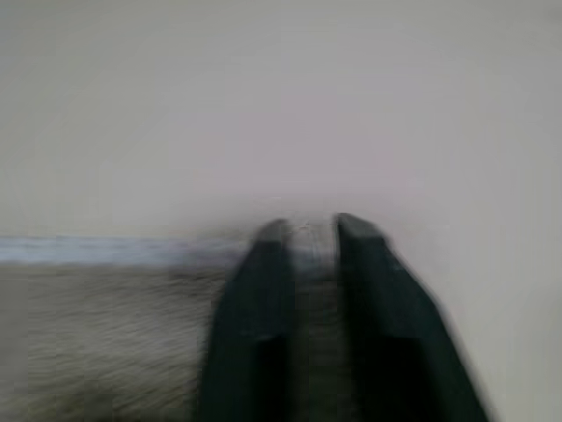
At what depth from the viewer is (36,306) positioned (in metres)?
0.095

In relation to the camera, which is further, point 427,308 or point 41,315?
point 41,315

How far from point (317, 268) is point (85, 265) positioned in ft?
0.216

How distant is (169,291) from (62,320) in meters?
0.030

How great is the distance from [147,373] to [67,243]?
46 mm

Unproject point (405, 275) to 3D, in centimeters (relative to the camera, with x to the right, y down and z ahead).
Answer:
(2.7, 1.3, 7.2)

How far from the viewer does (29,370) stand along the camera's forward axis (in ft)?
0.286

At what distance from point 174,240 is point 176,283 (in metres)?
0.013

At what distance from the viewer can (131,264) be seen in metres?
0.097

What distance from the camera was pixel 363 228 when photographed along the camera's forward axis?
8.4cm

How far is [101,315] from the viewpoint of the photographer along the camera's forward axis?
92 millimetres

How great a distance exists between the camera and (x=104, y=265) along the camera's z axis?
0.098m

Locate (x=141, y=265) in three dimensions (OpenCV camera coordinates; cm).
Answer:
(-3.8, 1.5, 9.7)

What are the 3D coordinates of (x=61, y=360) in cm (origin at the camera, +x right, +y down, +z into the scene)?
(-5.5, 3.8, 8.8)

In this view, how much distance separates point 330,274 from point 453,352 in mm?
35

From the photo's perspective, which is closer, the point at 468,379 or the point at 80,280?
the point at 468,379

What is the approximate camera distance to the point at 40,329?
3.60 inches

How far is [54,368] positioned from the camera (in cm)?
8.7

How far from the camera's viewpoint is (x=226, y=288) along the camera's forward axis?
0.072 metres
